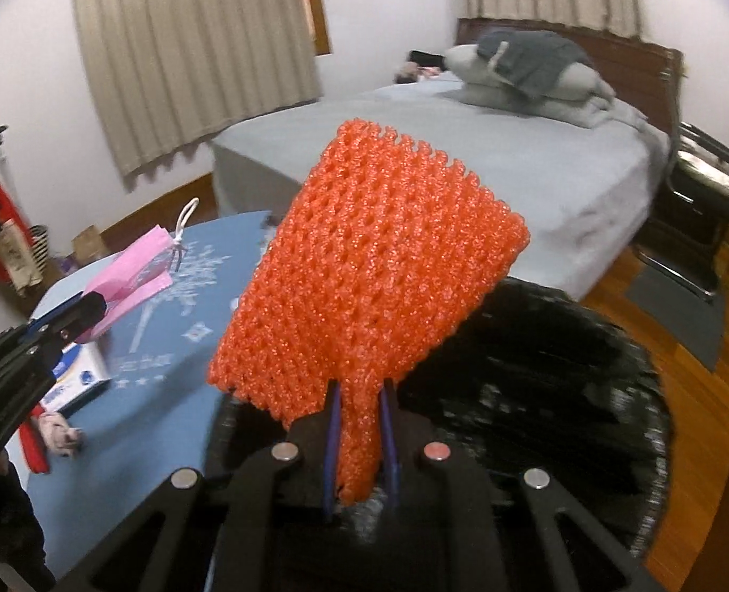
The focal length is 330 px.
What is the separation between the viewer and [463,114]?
111.8cm

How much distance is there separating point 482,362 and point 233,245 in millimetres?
364

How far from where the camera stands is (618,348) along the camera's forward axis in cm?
19.5

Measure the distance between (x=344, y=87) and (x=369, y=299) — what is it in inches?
108.07

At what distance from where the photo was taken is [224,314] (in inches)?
13.16

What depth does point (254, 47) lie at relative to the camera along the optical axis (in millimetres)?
1622

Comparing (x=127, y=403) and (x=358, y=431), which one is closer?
(x=358, y=431)

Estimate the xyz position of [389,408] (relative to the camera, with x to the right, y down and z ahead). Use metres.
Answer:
(0.008, 0.034, 0.095)

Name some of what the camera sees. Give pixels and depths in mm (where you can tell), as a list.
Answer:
- black-lined trash bin (544, 377): 279 mm
- black chair (703, 202)
- orange foam fruit net (374, 276)

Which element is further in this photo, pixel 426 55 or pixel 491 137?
pixel 426 55

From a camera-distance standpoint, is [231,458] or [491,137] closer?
[231,458]

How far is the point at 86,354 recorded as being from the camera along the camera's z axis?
252 mm

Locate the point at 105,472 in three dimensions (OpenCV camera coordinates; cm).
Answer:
(-24.2, 16.1, 19.6)

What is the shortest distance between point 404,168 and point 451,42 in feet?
9.961

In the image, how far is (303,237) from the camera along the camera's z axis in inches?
4.78

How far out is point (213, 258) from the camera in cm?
42.4

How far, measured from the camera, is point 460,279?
117mm

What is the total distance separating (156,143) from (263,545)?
2.305 m
